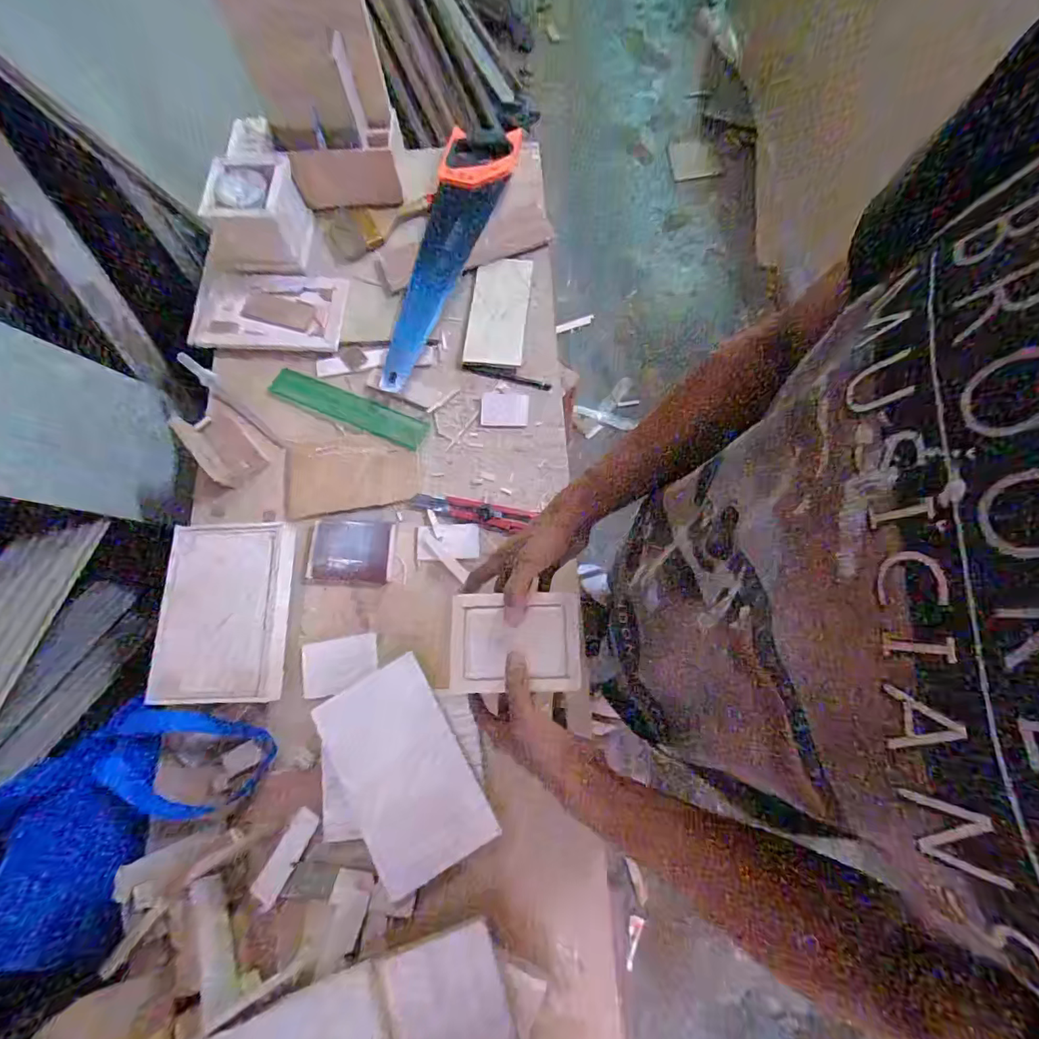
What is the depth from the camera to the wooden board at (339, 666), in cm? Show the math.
Opposite edges: (301, 665), (378, 665)
Physical size across the view ~ 9.6 cm
Size in the image = 378 - 301 = 77 px
Focal length ~ 480 px
Depth = focal length * physical size / size in the image = 480 * 9.6 / 77 = 59.8 cm
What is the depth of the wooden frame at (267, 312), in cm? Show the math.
Opposite edges: (193, 309), (343, 316)
Physical size across the view ~ 23.2 cm
Size in the image = sqrt((343 - 193)**2 + (316 - 309)**2) = 150 px
Depth = focal length * physical size / size in the image = 480 * 23.2 / 150 = 74.2 cm
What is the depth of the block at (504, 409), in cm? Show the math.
Opposite edges: (479, 410), (529, 410)
Physical size across the view ~ 7.1 cm
Size in the image = 529 - 479 = 50 px
Depth = focal length * physical size / size in the image = 480 * 7.1 / 50 = 68.2 cm
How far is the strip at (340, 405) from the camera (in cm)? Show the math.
Opposite edges: (274, 380), (425, 438)
Physical size across the view ~ 23.8 cm
Size in the image = sqrt((425 - 274)**2 + (438 - 380)**2) = 162 px
Depth = focal length * physical size / size in the image = 480 * 23.8 / 162 = 70.5 cm
